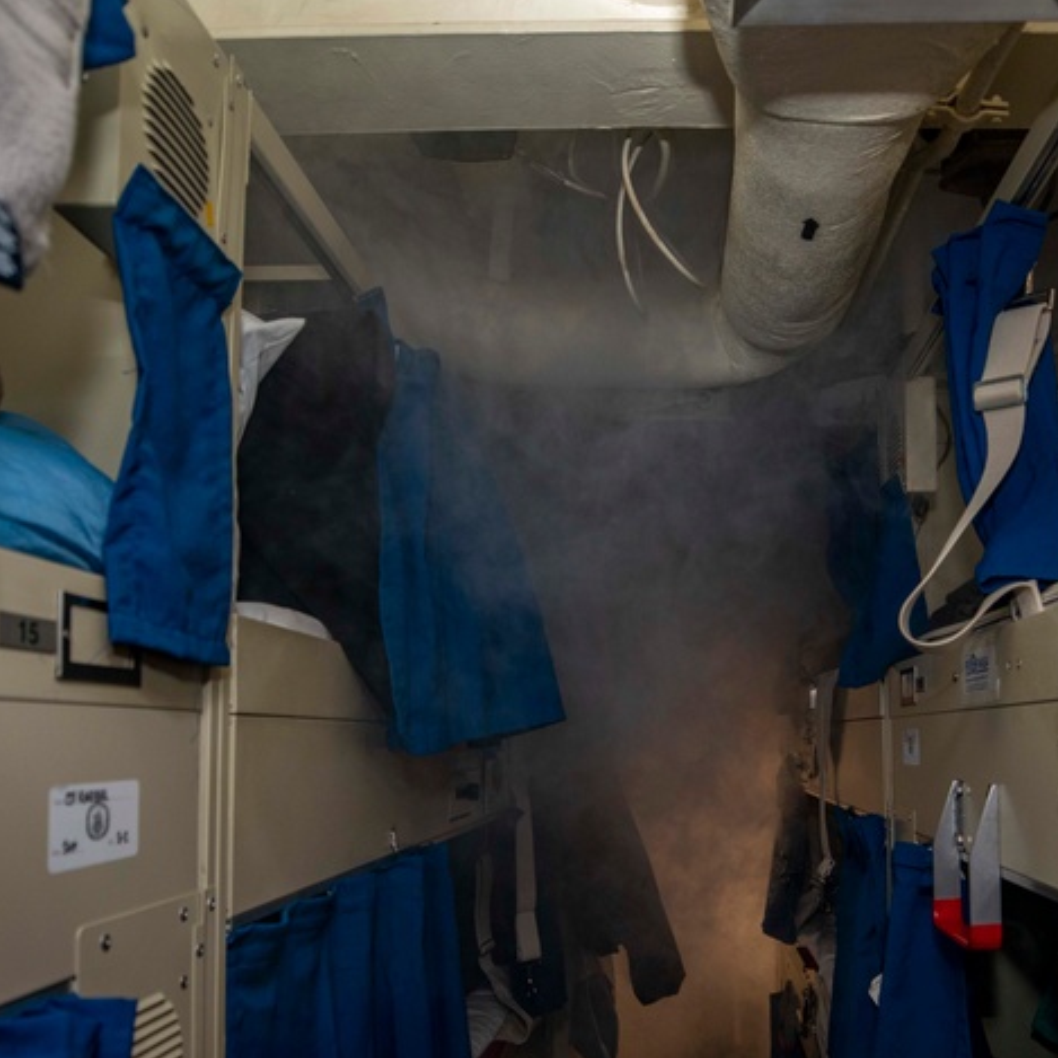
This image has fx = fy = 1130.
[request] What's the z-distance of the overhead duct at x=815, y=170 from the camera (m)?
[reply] 1.37 m
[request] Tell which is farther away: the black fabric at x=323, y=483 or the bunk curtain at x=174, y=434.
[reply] The black fabric
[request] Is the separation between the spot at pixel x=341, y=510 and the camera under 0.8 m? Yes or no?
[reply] No
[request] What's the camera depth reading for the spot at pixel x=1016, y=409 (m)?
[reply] 1.43 m
